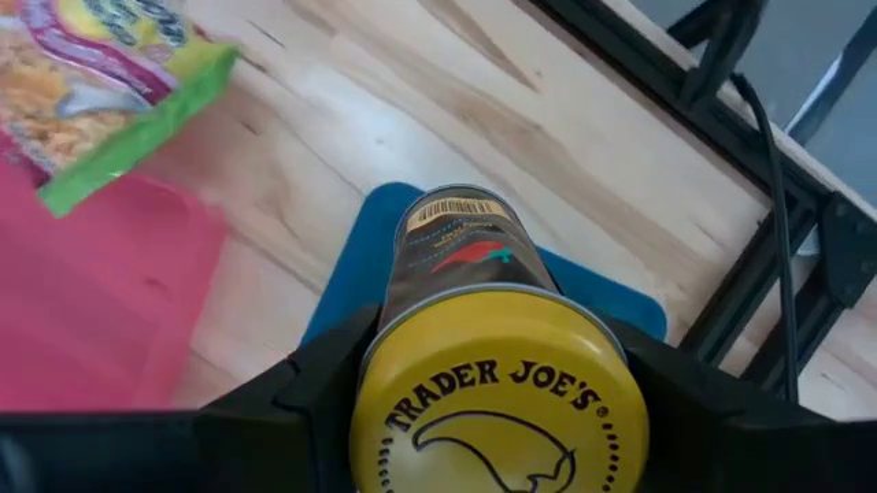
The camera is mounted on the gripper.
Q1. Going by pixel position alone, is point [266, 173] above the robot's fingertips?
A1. Yes.

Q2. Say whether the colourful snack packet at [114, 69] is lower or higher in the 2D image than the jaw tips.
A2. Higher.

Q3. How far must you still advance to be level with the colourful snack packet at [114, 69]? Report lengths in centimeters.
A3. Roughly 13.8 cm.

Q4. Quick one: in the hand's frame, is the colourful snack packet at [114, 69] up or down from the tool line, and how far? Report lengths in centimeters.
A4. Up by 6.2 cm.

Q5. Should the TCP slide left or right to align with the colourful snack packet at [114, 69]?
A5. Left.

